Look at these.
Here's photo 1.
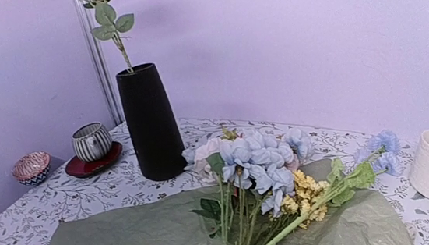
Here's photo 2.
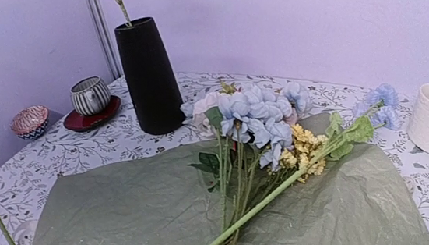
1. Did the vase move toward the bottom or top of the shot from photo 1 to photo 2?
top
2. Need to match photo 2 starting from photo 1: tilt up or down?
down
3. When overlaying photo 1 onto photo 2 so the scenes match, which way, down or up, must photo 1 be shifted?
up
